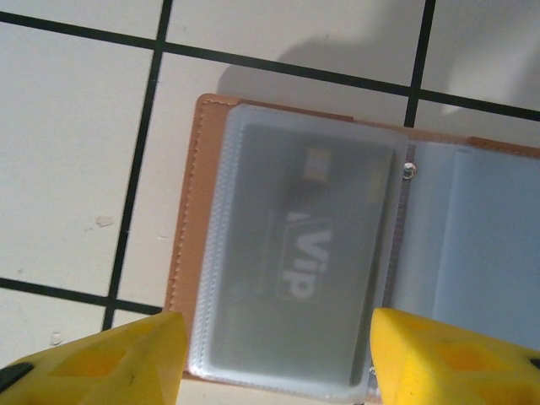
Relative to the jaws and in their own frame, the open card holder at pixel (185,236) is 0.033 m left, 0.008 m up and 0.036 m forward.
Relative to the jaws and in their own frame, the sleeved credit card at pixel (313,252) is 0.013 m right, 0.006 m up and 0.028 m forward.
